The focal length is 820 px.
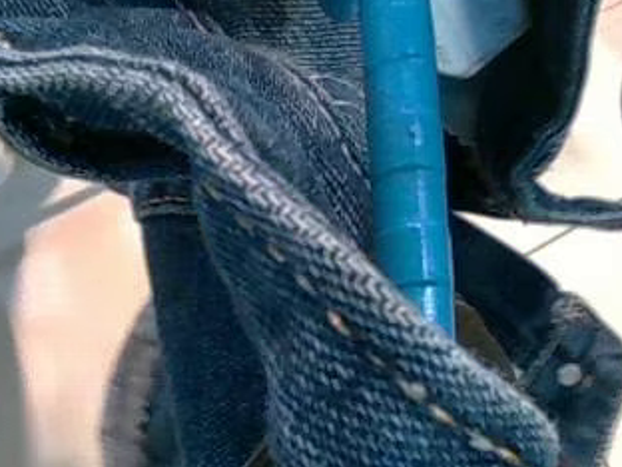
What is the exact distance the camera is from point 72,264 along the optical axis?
0.868 metres

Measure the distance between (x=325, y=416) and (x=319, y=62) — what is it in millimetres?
85

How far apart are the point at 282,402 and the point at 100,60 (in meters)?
0.035

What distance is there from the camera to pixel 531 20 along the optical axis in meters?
0.138

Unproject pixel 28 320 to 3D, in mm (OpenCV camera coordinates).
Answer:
(-297, 91, 840)

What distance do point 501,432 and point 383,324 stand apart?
0.036ft

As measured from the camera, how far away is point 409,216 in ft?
0.286

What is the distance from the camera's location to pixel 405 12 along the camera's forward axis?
95 millimetres

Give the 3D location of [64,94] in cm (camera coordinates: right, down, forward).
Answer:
(-2.2, -1.3, 7.3)

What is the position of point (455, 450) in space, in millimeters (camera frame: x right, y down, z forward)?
(10, 15, 55)

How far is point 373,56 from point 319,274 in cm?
4.5

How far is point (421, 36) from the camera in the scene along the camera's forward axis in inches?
3.71

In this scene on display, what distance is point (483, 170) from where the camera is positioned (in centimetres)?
15.4

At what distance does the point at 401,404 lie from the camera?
0.055m

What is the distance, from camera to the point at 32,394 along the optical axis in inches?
31.77

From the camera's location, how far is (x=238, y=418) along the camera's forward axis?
107 mm

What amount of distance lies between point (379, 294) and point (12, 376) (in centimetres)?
83.2
